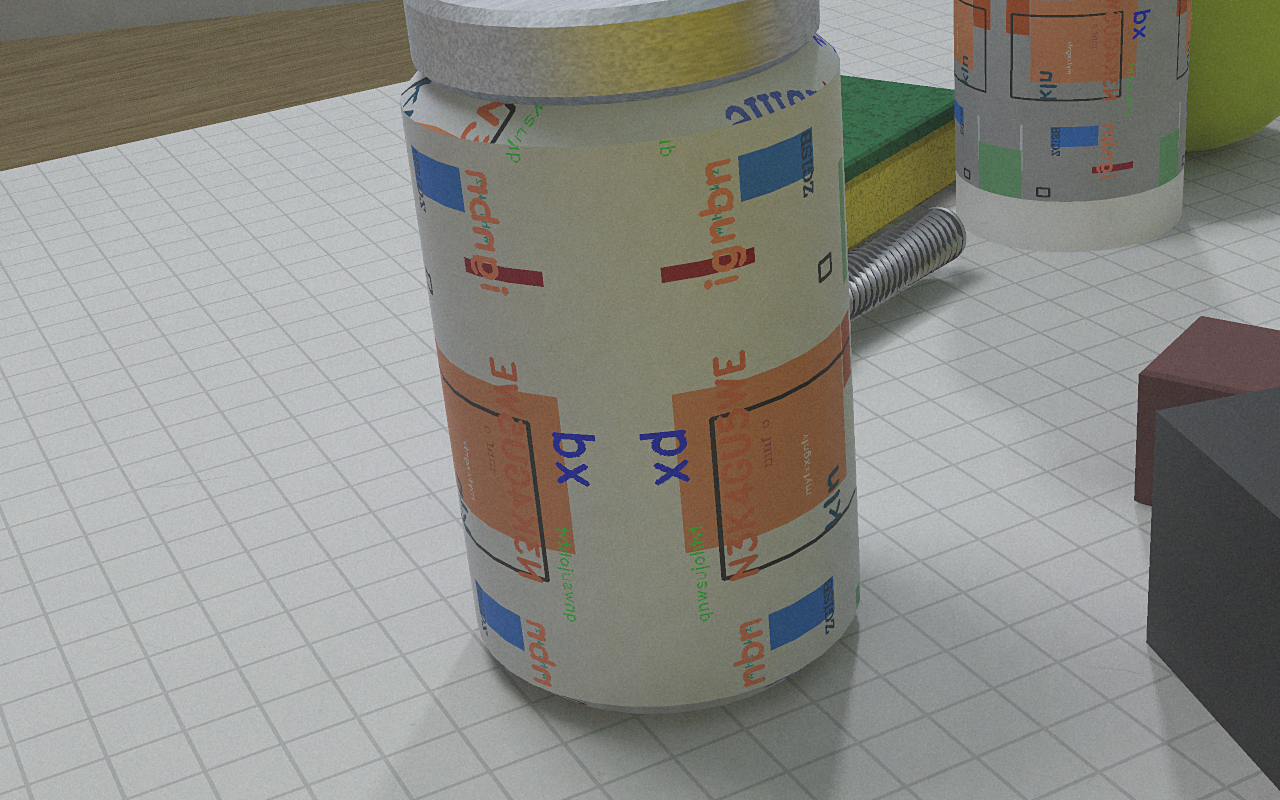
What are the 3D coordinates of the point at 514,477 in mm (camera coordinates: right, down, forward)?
(-22, 13, 321)

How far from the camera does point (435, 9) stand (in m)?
0.29

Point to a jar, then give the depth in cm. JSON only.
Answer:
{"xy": [641, 336], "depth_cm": 30.0}

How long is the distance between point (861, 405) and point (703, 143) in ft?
0.55

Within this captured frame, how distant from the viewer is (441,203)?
0.31 m

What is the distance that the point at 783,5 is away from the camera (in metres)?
0.29

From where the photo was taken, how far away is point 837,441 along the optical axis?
0.33 meters

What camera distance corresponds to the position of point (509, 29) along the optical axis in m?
0.28

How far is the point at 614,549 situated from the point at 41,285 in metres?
0.31

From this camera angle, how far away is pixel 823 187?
0.31m

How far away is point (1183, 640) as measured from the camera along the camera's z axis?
331 millimetres

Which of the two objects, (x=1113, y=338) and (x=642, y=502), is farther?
(x=1113, y=338)

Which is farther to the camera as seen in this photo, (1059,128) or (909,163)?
(909,163)

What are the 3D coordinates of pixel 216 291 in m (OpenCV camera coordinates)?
(-0.125, -0.032, 0.547)

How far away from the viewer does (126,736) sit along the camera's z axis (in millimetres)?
349

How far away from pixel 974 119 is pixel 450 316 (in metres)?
0.25

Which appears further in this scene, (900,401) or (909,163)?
(909,163)

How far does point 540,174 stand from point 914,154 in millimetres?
278
